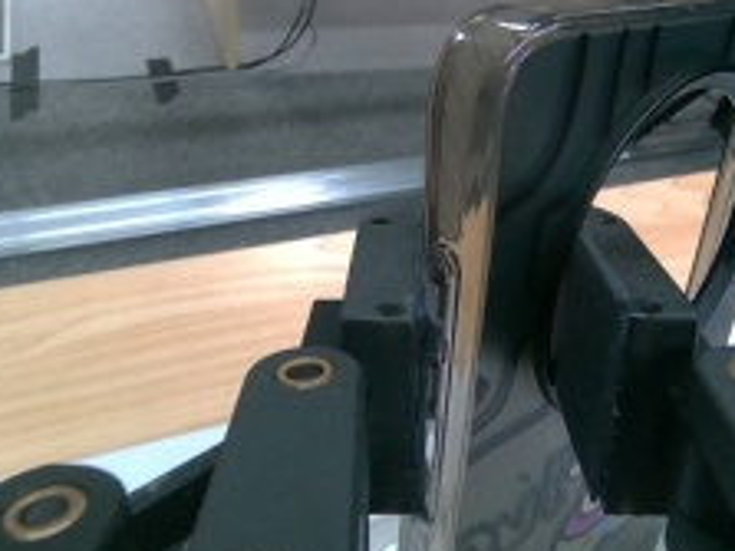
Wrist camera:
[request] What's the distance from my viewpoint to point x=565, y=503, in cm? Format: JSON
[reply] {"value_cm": 11.4}
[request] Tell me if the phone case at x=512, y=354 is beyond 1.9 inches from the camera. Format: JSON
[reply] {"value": true}
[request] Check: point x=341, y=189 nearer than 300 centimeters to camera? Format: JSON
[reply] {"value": true}
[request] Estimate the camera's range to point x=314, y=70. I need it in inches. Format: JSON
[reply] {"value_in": 60.5}
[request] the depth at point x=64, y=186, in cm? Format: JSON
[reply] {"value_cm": 124.8}
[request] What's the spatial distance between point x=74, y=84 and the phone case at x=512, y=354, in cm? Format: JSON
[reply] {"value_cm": 150.6}
